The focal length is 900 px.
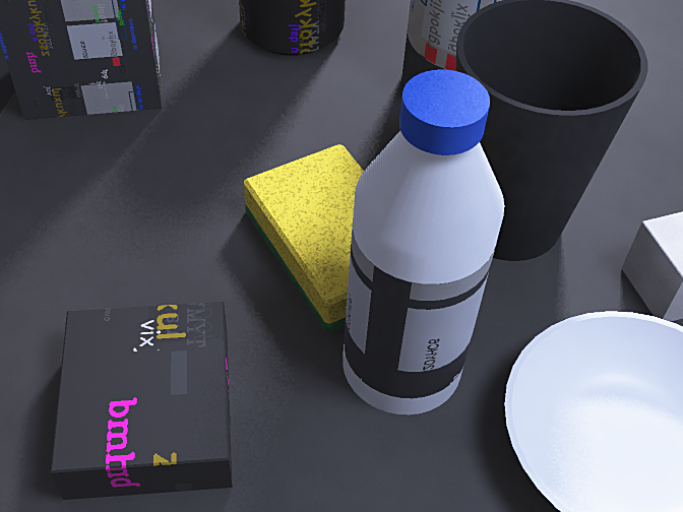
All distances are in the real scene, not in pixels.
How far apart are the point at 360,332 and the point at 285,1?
0.250m

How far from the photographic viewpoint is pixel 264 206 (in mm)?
470

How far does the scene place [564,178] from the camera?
1.405 ft

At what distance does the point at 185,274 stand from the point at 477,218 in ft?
0.630

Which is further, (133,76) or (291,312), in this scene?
(133,76)

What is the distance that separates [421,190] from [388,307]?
2.37 inches

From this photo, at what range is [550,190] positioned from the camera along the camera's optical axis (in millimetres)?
434

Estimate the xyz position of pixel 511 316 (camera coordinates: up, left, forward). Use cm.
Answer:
(-3.1, -8.6, 46.3)

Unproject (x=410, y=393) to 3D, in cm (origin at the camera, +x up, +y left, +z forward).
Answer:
(-6.2, -3.1, 40.9)

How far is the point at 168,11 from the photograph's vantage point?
2.018 ft

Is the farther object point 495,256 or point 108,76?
point 108,76

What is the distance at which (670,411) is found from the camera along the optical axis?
16.78 inches

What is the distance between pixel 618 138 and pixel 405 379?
23.9 centimetres

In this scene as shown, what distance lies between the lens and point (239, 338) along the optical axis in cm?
44.7

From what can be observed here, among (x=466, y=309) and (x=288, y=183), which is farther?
(x=288, y=183)

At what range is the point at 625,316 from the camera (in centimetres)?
43.3

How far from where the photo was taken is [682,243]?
0.448 meters
